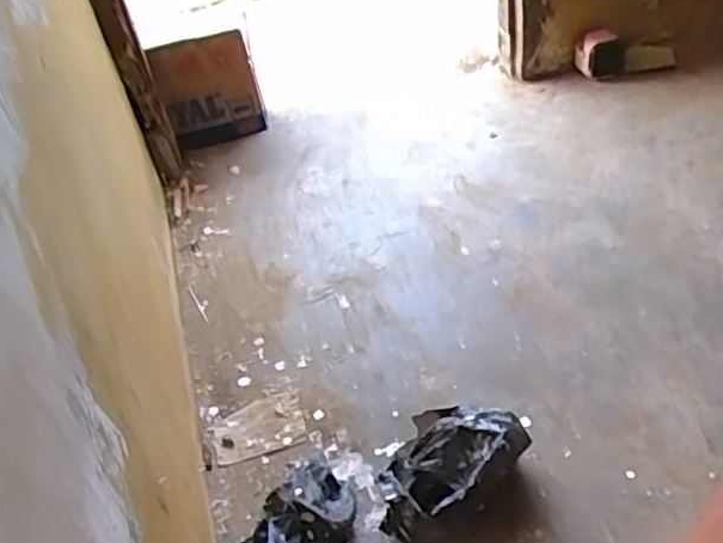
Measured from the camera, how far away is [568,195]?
1299 mm

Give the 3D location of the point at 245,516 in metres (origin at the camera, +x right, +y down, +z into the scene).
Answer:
(-0.141, 0.298, 0.896)

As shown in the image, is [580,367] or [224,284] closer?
[580,367]

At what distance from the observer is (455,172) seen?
1396 mm

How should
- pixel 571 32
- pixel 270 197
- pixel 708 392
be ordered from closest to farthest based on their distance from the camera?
pixel 708 392, pixel 270 197, pixel 571 32

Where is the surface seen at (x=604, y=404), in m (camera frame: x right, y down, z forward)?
(0.320, 0.176, 0.960)

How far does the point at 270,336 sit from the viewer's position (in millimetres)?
1117

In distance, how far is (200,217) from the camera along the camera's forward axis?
1.353 m

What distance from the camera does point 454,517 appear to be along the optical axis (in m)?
0.846

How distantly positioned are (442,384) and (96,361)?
52.9 centimetres

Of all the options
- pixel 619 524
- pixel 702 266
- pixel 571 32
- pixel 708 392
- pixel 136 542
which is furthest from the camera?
pixel 571 32

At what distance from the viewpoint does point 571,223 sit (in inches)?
48.68

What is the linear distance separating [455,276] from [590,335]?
230 mm

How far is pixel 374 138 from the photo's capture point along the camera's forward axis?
147.2cm

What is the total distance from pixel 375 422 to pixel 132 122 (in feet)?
2.230

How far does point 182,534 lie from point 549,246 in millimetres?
734

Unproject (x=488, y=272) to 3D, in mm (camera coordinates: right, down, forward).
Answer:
(202, 1, 1165)

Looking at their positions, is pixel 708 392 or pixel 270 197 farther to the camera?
pixel 270 197

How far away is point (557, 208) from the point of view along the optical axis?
1.266 m

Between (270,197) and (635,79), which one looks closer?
(270,197)

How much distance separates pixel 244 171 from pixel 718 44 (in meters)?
1.104

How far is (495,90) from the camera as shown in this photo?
1590 millimetres

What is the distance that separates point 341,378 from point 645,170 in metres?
0.706
